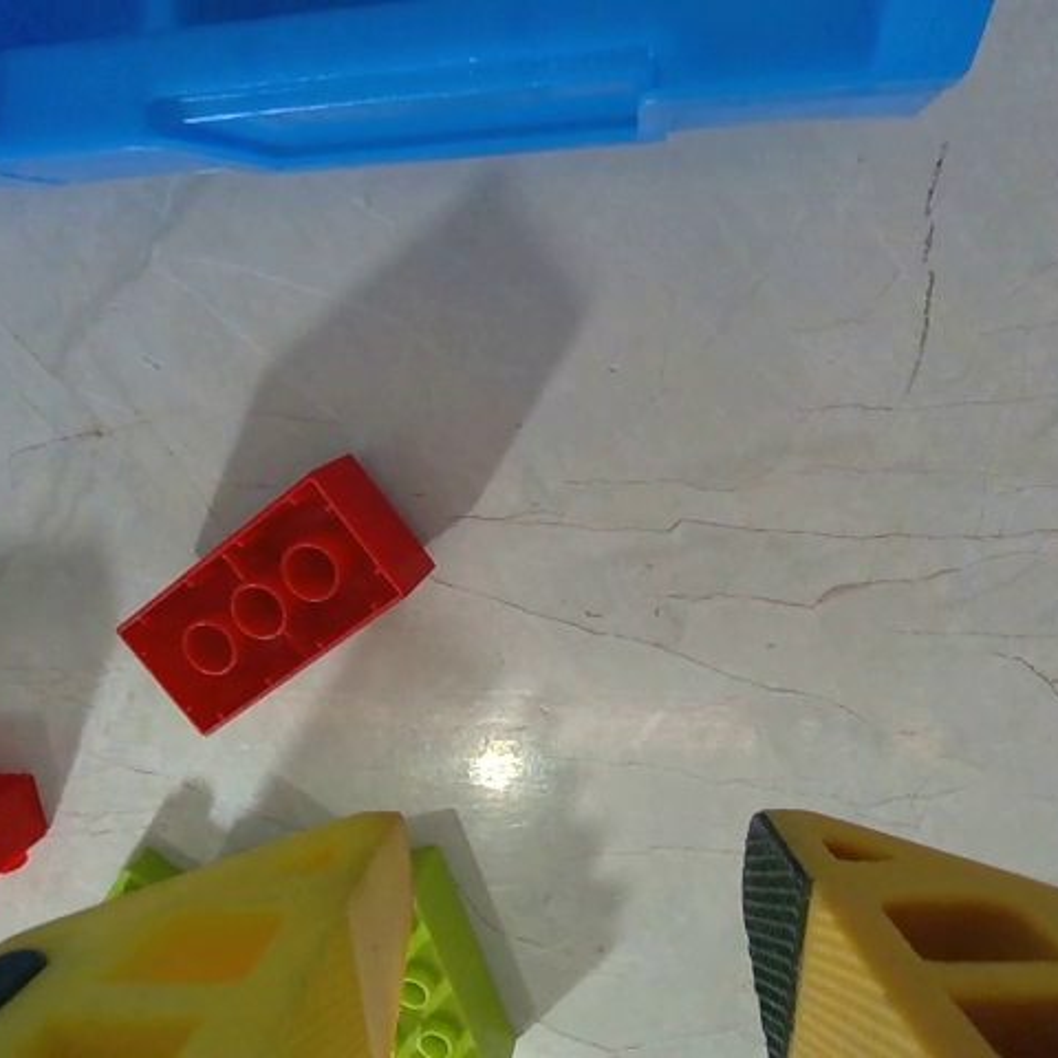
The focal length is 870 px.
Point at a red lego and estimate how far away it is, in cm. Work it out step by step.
Position in the image: (327, 556)
Endpoints: (165, 688), (391, 508)
Span in the image = √((391 − 165)² + (688 − 508)²) = 289 px
Actual span ≈ 6.6 cm
Depth = focal length × actual span ÷ span in the image = 870 × 6.6 ÷ 289 = 19.9 cm
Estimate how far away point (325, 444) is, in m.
0.20
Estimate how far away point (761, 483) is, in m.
0.18
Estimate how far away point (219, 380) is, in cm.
19.6
